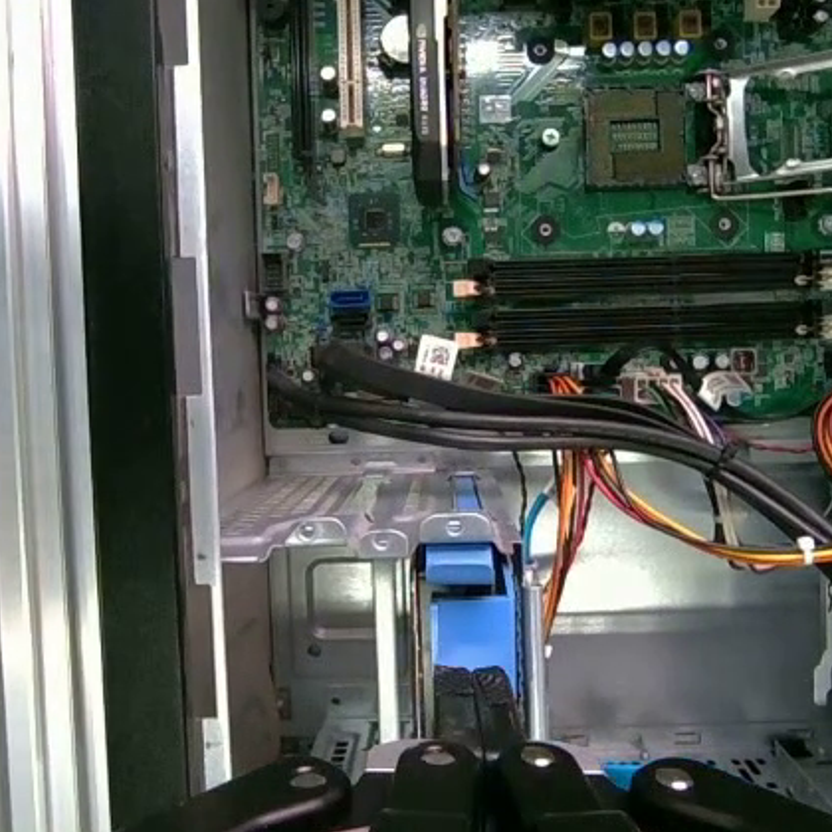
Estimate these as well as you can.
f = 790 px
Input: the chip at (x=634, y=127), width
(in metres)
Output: 0.041
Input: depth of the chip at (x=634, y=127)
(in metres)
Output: 0.324
